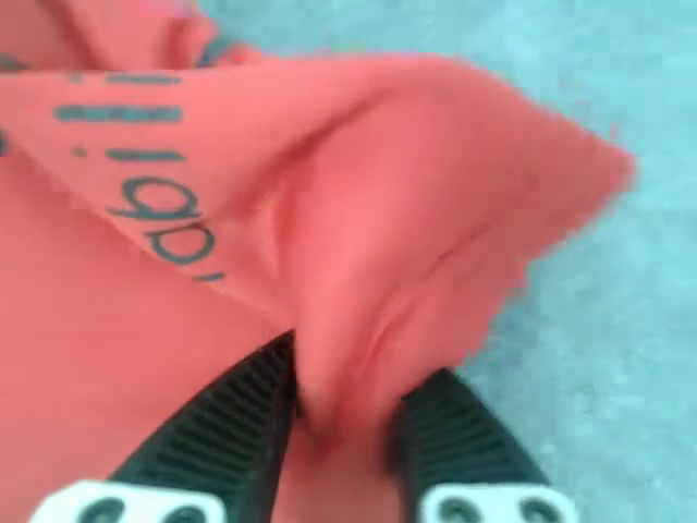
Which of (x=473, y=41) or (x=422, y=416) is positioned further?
(x=473, y=41)

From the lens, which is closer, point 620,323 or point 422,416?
point 422,416

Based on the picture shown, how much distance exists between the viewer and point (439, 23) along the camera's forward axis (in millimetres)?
144

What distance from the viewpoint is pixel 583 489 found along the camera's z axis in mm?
203

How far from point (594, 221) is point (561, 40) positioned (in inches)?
2.46

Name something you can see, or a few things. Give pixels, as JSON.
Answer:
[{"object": "red cloth", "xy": [361, 239]}]

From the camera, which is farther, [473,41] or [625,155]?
[625,155]

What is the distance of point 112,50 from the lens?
126 mm

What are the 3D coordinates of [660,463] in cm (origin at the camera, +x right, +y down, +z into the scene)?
(13.1, 8.8, 21.4)

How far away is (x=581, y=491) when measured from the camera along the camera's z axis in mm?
203

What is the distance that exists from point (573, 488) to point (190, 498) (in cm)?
18.1

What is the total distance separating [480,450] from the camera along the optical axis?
8.9 centimetres

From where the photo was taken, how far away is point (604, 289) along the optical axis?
18.4 cm

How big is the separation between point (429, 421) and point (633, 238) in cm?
12.9

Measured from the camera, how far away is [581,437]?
197mm

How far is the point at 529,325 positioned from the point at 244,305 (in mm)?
102

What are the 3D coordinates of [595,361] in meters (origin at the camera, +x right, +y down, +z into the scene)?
(0.091, 0.038, 0.191)

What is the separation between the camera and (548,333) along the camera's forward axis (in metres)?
0.182
